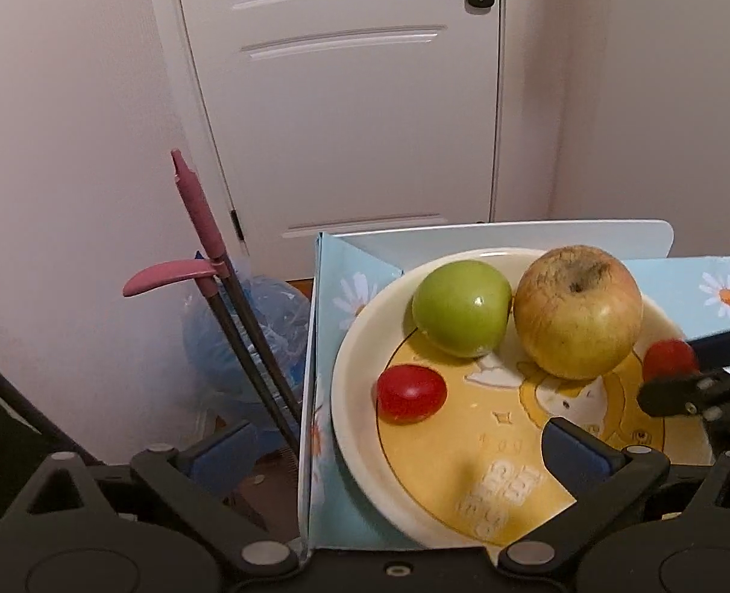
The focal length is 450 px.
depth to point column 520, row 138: 112.9 centimetres
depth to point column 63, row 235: 61.1 centimetres
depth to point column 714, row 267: 29.4 centimetres
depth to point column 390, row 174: 121.6 centimetres
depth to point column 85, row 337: 66.0 centimetres
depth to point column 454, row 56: 97.9 centimetres
